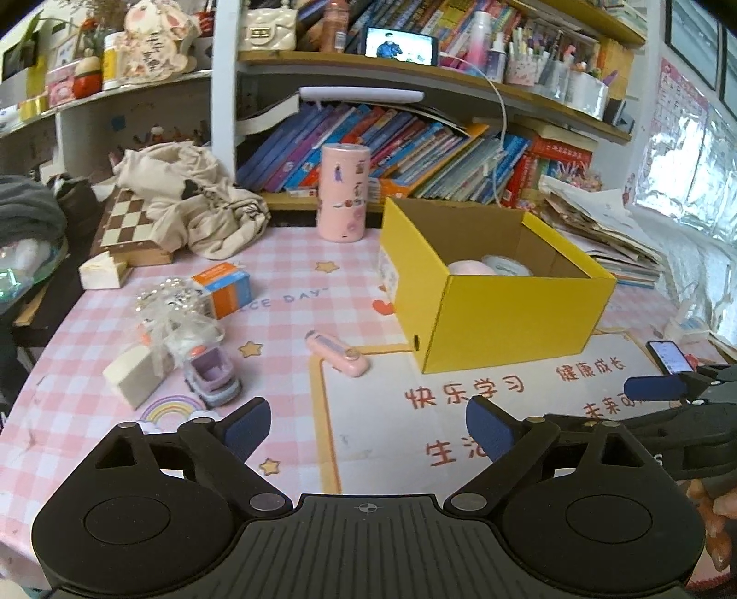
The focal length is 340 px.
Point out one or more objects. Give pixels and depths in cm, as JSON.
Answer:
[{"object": "chessboard", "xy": [126, 221], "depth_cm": 45.5}, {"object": "pink cylinder tin", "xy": [343, 191], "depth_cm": 54.0}, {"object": "cloth bag", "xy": [193, 197], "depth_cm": 47.3}, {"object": "white block", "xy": [136, 374], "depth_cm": 26.7}, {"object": "purple toy car", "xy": [212, 376], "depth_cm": 28.8}, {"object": "yellow cardboard box", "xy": [515, 317], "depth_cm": 33.5}]

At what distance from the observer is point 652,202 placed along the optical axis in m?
1.084

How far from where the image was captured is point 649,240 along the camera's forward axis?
60.9cm

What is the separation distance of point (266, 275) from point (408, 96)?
0.401 m

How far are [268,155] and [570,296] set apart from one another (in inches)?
23.78

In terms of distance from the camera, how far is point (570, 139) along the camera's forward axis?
2.264 feet

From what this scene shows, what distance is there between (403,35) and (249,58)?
0.965 feet

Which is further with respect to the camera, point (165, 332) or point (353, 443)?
point (165, 332)

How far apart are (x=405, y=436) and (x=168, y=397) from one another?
0.761 ft

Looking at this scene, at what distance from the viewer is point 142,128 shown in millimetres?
671

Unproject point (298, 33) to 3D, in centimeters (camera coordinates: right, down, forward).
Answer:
(-13.3, -53.1, 46.7)

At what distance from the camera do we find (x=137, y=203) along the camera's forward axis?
47.3 centimetres

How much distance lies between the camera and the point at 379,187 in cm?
65.5

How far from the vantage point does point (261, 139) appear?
2.009 feet

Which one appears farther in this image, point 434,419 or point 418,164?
point 418,164

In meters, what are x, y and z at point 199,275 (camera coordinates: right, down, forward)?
(-0.214, -0.054, 0.395)

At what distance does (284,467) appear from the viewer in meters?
0.257

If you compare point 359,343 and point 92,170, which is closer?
point 359,343
